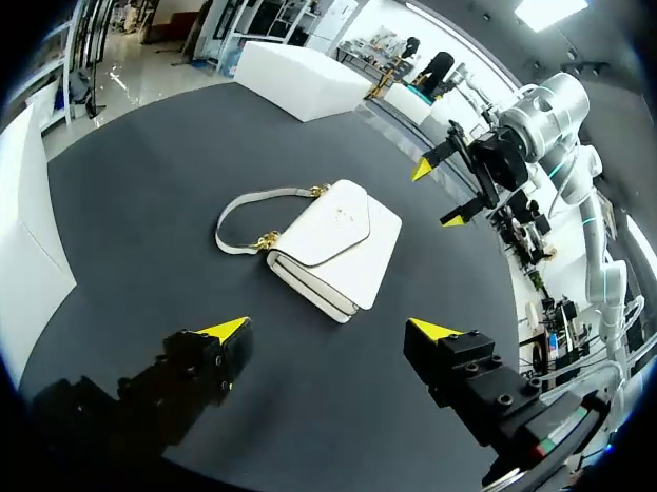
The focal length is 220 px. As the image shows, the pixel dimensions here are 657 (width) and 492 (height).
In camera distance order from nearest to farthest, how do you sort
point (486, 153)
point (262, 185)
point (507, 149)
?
point (507, 149) < point (486, 153) < point (262, 185)

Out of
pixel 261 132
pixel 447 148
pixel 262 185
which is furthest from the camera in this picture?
pixel 261 132

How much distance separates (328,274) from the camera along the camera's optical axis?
9.90 inches

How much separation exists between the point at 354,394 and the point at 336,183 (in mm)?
328

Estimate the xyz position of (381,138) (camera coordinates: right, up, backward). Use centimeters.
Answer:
(19.7, 40.2, -75.0)

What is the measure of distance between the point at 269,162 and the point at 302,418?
16.43 inches

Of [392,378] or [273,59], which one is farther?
[273,59]

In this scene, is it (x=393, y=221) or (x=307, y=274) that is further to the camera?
(x=393, y=221)

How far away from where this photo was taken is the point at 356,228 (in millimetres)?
316

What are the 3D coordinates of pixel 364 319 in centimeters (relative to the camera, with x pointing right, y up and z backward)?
(5.3, -10.9, -31.5)

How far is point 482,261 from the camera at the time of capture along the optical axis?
65.4 cm

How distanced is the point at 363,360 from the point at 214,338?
25.6 cm

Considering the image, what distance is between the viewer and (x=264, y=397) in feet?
0.650

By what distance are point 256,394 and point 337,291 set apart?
152 millimetres

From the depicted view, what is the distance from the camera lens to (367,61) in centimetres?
383.8

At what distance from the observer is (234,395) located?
0.185 m

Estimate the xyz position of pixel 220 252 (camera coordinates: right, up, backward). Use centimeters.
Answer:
(-13.9, -0.8, -26.5)

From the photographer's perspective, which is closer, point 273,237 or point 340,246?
point 340,246

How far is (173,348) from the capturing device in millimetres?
64

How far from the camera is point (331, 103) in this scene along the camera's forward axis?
0.561 m

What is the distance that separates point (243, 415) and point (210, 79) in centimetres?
332.3

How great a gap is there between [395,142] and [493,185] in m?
0.631

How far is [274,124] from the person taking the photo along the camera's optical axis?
18.75 inches
